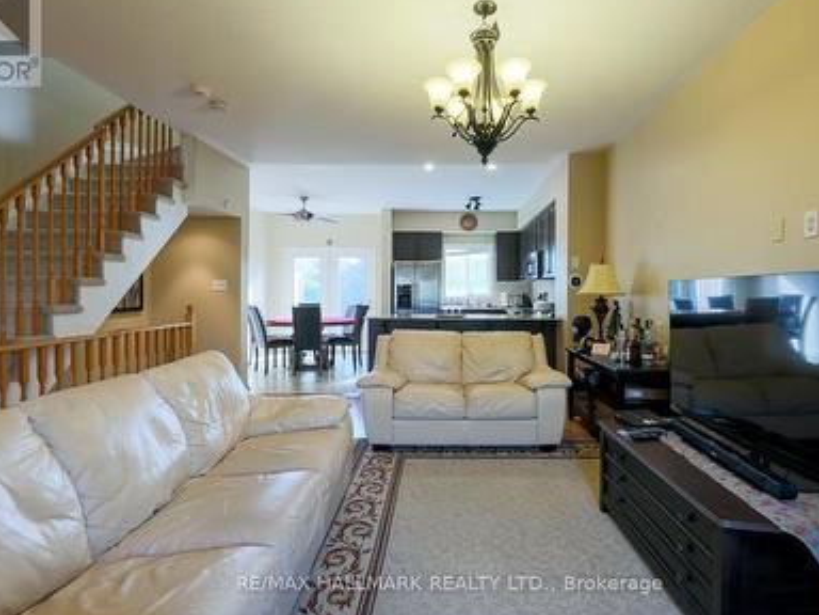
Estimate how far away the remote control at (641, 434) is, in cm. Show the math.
Edge pixels: (618, 433), (665, 432)
Physical span across the line of sight: about 24.2 cm
Span in the image = sqrt((665 - 618)^2 + (433 - 432)^2) = 47 px
Focal length: about 470 px
Distance = focal length * physical span / span in the image = 470 * 24.2 / 47 = 242.0 cm
